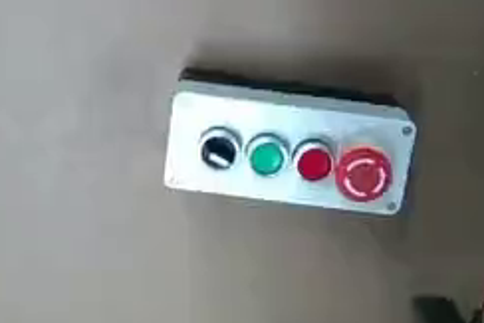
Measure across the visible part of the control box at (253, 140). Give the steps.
Real span ≈ 16.9 cm
Edges: (168, 130), (409, 159)
Span in the image = √((409 − 168)² + (159 − 130)²) = 243 px
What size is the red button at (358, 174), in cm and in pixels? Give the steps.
Real span ≈ 3.8 cm
Edges: (336, 174), (391, 174)
Span in the image = 391 − 336 = 55 px
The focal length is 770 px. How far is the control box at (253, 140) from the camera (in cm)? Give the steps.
Distance = focal length × real span / span in the image = 770 × 16.9 / 243 = 53.6 cm
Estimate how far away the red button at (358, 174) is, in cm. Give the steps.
Distance = focal length × real span / span in the image = 770 × 3.8 / 55 = 53.2 cm
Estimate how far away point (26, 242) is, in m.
0.62
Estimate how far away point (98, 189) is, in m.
0.61
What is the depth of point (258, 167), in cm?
52.8
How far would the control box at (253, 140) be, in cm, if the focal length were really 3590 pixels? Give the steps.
Distance = focal length × real span / span in the image = 3590 × 16.9 / 243 = 249.7 cm
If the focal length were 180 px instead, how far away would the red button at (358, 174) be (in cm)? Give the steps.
Distance = focal length × real span / span in the image = 180 × 3.8 / 55 = 12.4 cm
